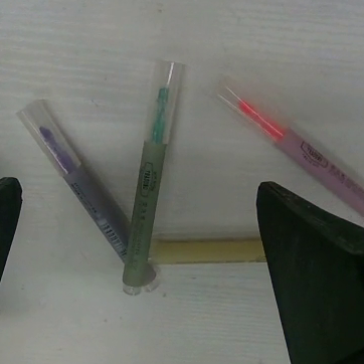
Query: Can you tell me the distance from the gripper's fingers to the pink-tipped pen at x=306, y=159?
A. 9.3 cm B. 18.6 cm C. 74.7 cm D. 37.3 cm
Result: A.
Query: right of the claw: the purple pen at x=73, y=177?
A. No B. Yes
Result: A.
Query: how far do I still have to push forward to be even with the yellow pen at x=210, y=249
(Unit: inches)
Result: 0.3 in.
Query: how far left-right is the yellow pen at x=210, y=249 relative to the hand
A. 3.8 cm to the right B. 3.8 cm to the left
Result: A.
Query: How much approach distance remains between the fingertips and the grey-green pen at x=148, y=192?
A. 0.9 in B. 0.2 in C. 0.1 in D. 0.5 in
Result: A.
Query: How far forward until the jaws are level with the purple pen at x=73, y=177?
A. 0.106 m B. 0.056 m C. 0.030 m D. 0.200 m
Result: C.
